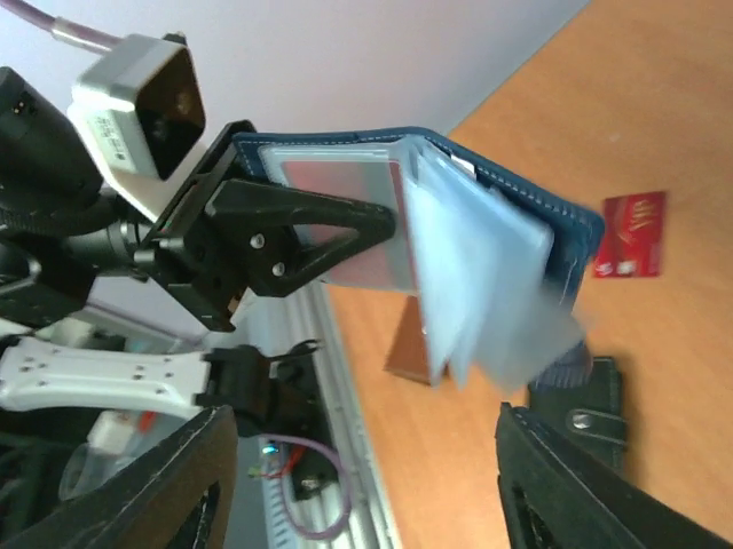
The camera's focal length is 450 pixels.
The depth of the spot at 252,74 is 0.580 metres.
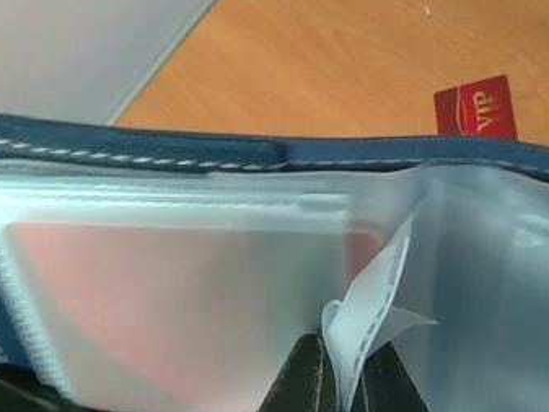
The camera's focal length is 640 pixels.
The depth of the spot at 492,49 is 0.434 metres.
